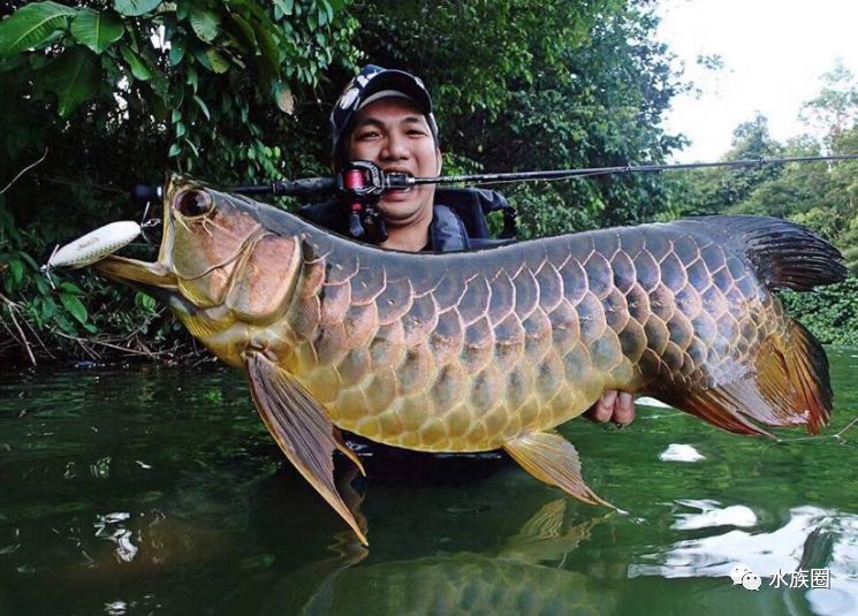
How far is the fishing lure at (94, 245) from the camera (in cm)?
69.0
